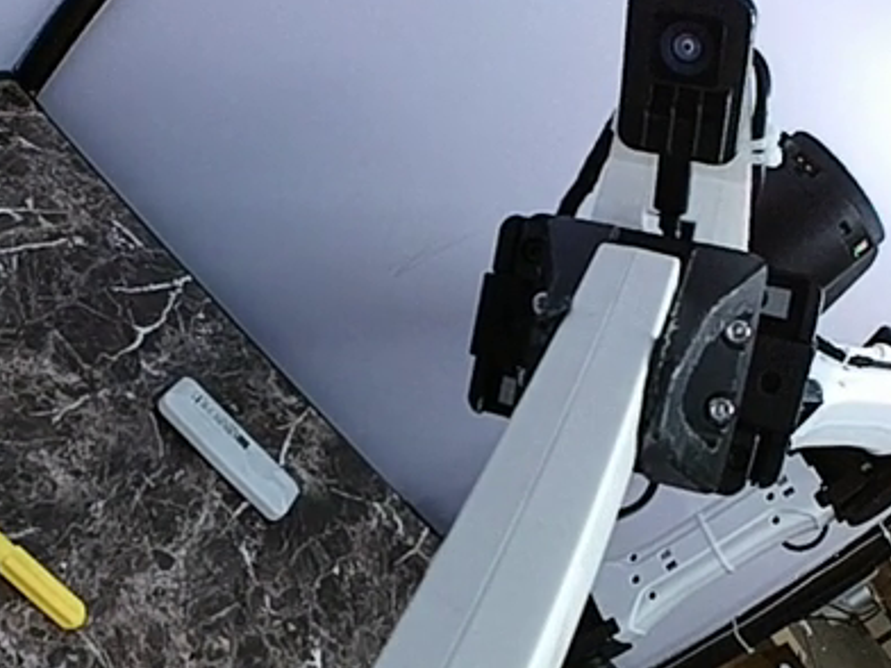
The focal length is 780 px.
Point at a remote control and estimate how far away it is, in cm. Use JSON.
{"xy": [187, 407], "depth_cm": 58.8}
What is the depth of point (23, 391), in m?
0.49
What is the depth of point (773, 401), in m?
0.21
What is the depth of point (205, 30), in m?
0.74
